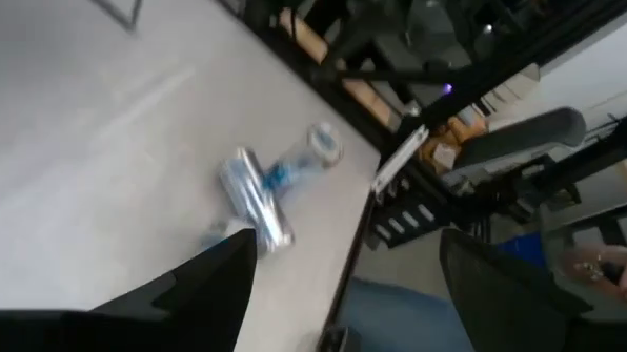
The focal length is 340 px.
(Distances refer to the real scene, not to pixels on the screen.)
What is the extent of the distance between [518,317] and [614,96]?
3.177 metres

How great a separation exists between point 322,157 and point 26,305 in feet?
0.994

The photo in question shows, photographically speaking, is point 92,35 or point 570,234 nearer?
point 92,35

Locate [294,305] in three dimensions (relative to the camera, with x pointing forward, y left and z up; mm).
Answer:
(428, 25, -164)

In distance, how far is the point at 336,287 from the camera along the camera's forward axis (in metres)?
0.482

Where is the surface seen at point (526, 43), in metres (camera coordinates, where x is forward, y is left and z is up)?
(0.494, -0.311, 0.194)

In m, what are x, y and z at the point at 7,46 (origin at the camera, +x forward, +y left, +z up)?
(0.369, 0.330, 0.140)

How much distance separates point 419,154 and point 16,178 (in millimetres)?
692

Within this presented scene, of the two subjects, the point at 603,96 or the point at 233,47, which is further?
the point at 603,96

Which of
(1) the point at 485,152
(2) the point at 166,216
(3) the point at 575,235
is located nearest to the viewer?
(2) the point at 166,216

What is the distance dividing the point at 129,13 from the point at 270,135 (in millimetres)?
266

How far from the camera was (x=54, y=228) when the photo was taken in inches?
12.35

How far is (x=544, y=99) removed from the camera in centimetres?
265.9

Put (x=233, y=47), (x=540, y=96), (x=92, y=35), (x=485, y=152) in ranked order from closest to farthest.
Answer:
1. (x=92, y=35)
2. (x=233, y=47)
3. (x=485, y=152)
4. (x=540, y=96)

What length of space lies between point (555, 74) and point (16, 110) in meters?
3.126

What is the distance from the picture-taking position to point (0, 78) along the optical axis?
0.349 metres

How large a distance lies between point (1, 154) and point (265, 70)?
0.403 meters

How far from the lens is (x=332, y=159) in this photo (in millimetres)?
403

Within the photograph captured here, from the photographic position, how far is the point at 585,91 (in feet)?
8.116

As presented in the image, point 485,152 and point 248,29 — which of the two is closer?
point 248,29

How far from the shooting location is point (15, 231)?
295 millimetres

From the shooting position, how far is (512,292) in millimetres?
72

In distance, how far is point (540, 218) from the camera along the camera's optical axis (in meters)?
2.561
